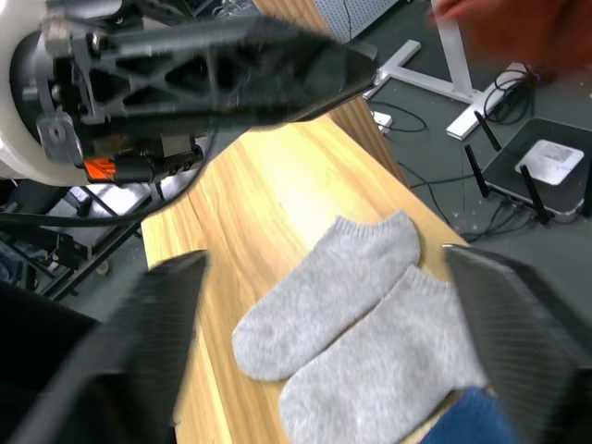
From the lens, the light grey sock at (352, 268) is about 11.1 inches away.
Physically, the light grey sock at (352, 268) is about 7.1 inches in length.
